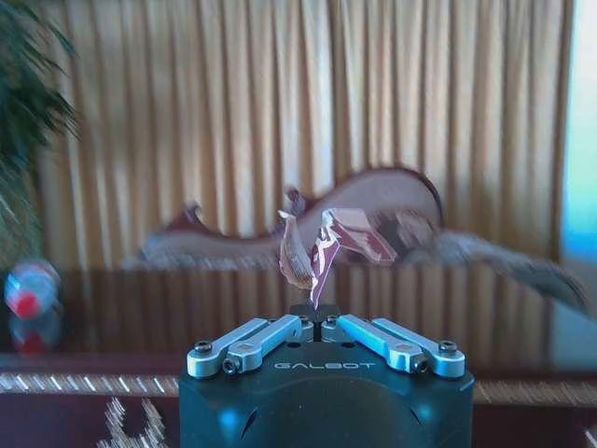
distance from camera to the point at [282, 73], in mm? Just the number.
2450
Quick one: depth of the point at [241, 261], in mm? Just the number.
1800
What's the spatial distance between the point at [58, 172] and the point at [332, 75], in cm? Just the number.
207.4
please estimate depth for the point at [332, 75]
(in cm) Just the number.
241.5
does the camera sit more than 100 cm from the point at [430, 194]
yes
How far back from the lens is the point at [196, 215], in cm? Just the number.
206.7
